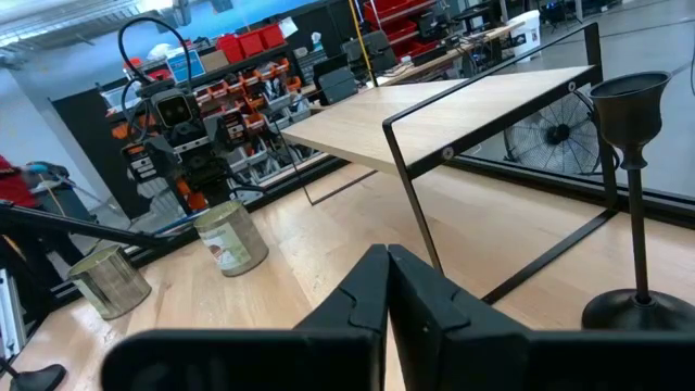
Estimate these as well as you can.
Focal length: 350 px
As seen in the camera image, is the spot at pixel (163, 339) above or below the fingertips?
Below
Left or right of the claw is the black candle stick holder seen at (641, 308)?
right
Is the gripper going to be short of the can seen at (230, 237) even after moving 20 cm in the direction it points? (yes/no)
Yes
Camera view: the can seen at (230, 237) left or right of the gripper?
left
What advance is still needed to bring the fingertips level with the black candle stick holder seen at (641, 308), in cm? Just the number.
9.1
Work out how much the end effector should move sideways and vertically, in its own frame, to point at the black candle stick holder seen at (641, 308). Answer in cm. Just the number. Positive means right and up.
[18.0, -9.2]
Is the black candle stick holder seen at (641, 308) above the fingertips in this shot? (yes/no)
No
